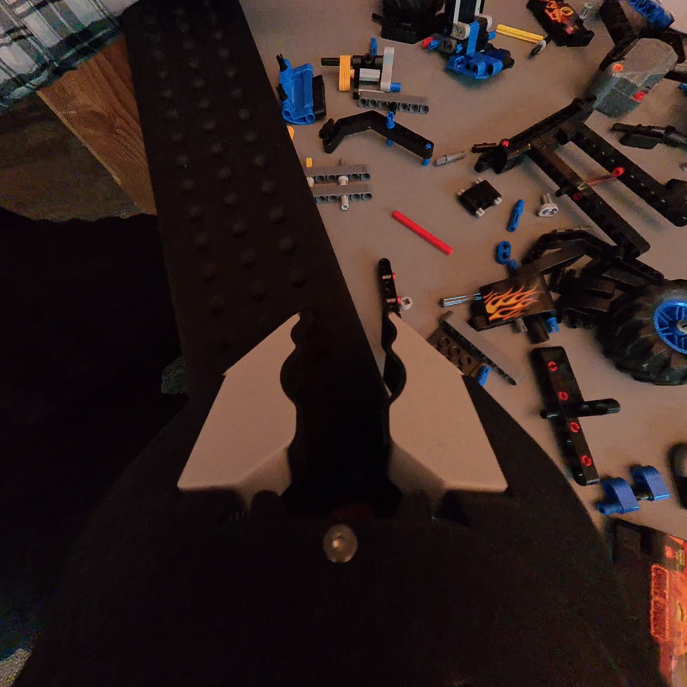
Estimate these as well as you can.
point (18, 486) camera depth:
0.19 meters
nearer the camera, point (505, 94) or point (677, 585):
point (677, 585)
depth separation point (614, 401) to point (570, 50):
0.10 meters
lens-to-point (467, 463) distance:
0.07 meters
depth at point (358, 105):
0.23 meters
